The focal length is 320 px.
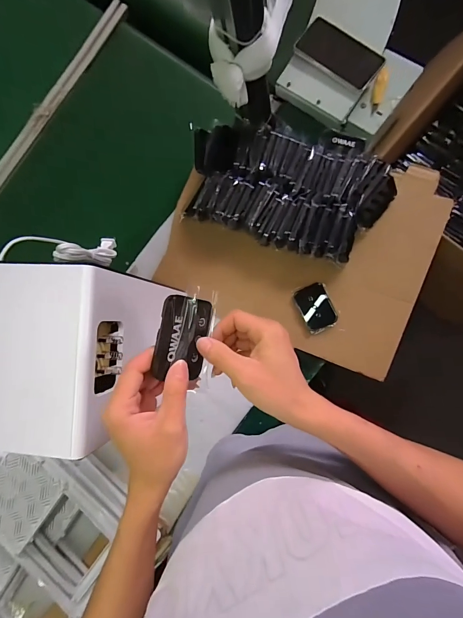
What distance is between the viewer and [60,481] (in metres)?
0.604

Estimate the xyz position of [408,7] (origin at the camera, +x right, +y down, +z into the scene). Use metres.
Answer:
(0.859, -1.467, 1.553)

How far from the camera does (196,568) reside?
0.247 metres

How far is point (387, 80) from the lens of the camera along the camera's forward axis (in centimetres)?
61.0

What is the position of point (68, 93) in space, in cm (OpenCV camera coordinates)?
(-39.7, -52.4, 77.9)

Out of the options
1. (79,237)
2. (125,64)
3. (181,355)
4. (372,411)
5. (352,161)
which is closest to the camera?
(181,355)

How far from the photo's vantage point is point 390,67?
0.607 m

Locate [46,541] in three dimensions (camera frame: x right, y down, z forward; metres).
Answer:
(-0.374, 0.470, 0.646)

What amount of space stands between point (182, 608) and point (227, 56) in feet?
2.029

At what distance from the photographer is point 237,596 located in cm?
20.3

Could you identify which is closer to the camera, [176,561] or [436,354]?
[176,561]

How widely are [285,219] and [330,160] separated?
0.130 metres

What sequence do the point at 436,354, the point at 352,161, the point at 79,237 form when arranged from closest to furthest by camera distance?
1. the point at 352,161
2. the point at 79,237
3. the point at 436,354

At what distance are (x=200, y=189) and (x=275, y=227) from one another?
0.534 ft

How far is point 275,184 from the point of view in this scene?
0.592m

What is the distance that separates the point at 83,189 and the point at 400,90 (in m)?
0.793

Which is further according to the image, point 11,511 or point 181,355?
point 11,511

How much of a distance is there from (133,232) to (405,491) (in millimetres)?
943

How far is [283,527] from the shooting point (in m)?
0.232

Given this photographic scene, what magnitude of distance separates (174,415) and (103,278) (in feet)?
0.554

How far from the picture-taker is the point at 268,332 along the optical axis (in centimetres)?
31.1

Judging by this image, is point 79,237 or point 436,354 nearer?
point 79,237

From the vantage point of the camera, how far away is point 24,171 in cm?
78.5
